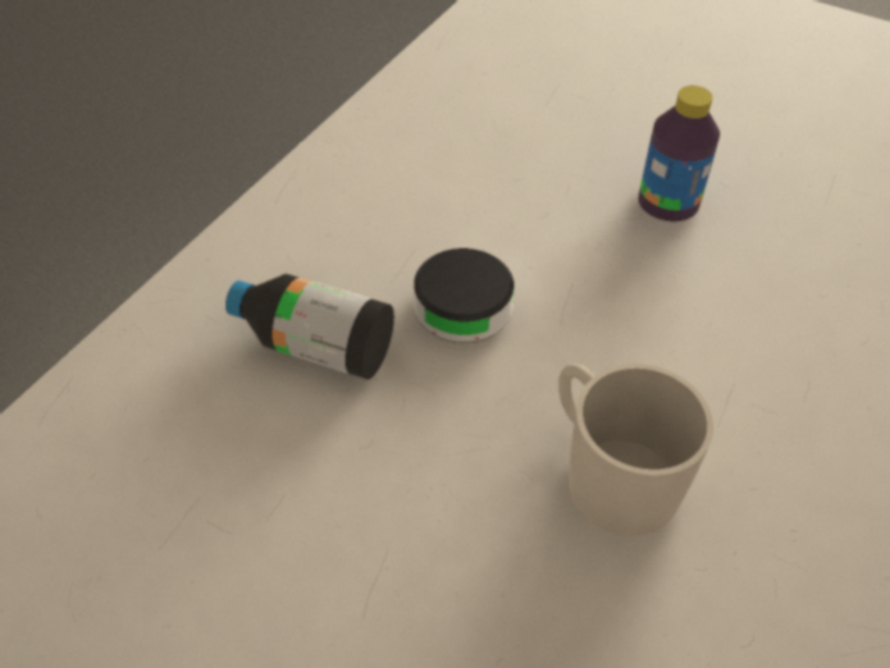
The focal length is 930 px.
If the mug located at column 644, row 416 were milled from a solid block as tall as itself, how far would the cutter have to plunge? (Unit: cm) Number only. 8.4
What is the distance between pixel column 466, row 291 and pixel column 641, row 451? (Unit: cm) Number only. 19.2
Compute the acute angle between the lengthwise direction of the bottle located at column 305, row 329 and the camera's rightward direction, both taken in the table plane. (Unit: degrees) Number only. 21
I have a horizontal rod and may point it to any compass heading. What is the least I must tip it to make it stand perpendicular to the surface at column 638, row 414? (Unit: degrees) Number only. 3
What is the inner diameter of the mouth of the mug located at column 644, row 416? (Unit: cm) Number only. 8.3
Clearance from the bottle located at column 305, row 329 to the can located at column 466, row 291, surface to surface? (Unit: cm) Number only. 2.5
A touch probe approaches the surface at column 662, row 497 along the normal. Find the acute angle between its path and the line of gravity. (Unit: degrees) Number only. 87
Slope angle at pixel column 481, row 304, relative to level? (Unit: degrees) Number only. 1
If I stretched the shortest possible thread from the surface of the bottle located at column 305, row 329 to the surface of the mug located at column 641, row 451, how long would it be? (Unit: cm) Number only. 14.6
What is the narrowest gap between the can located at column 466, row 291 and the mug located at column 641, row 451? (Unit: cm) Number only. 9.1
